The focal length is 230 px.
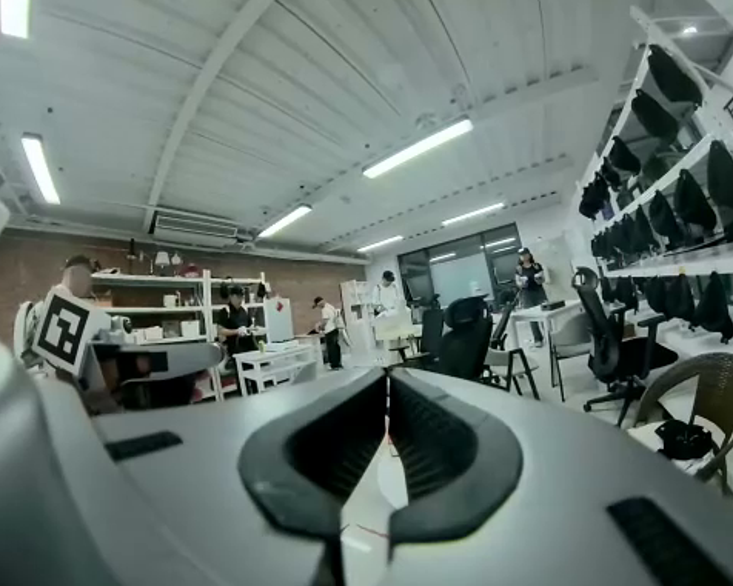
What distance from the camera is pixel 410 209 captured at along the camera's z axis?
425.6 cm

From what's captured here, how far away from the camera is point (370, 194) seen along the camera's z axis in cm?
346.6

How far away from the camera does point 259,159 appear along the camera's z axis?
7.414 feet

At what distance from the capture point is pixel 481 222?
4.395 m

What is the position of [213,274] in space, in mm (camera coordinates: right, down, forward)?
(-2840, -268, 3949)

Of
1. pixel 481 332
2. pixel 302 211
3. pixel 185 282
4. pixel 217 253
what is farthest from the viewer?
pixel 217 253

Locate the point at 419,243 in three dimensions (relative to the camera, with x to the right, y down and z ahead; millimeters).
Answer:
(1178, -1089, 4963)

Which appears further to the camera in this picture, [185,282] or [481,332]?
[185,282]

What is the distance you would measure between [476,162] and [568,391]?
3.066 meters

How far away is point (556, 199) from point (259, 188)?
18.104ft

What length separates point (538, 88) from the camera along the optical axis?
127.5 centimetres

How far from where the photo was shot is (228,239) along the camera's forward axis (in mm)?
3760

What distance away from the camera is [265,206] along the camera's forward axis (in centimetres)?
339.4

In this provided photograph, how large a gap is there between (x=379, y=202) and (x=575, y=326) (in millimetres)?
3331

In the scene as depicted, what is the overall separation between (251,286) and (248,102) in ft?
10.720

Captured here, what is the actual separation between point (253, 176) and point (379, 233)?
2.813 metres

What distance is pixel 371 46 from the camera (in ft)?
3.606

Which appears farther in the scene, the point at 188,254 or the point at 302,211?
the point at 188,254

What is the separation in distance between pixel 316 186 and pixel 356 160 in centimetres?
78.0

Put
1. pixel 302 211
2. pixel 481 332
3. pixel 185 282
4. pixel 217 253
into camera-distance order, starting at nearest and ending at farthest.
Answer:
pixel 481 332 < pixel 302 211 < pixel 185 282 < pixel 217 253

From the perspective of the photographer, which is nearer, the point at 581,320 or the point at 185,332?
the point at 581,320

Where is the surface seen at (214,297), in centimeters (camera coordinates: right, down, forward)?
(-257.3, 13.8, 365.7)

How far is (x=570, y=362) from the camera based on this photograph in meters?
2.267
